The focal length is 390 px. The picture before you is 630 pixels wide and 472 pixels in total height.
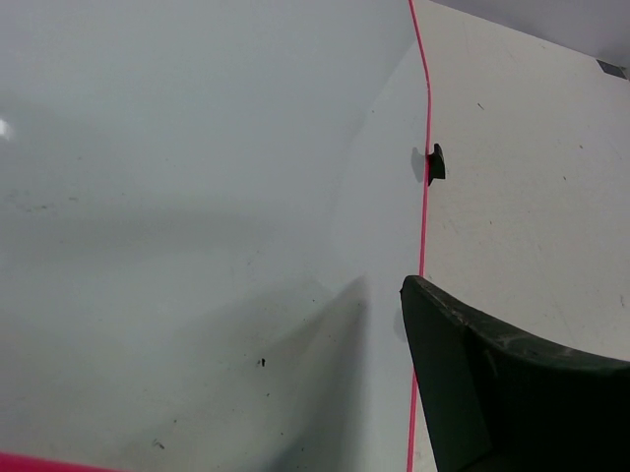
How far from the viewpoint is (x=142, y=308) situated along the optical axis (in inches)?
4.39

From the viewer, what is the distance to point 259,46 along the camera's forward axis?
1.037ft

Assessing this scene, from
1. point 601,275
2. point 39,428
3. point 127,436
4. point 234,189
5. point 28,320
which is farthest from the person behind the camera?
point 601,275

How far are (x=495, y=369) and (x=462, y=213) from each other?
30.1 cm

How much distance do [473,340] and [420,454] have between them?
0.191 m

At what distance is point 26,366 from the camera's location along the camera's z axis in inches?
2.62

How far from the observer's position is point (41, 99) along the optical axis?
0.217 metres

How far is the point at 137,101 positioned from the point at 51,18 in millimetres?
73

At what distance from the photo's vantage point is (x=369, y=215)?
0.297 m

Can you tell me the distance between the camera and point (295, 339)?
0.230 m

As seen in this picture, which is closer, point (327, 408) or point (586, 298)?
point (327, 408)

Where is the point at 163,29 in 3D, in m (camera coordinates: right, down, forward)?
(-0.104, -0.152, 0.277)

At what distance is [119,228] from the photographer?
20.9 centimetres

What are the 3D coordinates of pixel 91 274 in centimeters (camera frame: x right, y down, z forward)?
(-10.9, 1.8, 19.4)

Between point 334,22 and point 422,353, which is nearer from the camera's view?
point 422,353

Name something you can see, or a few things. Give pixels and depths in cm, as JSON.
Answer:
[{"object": "whiteboard", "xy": [198, 197], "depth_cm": 23.7}]

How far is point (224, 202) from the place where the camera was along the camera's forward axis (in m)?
0.244

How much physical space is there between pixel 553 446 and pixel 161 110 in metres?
0.259
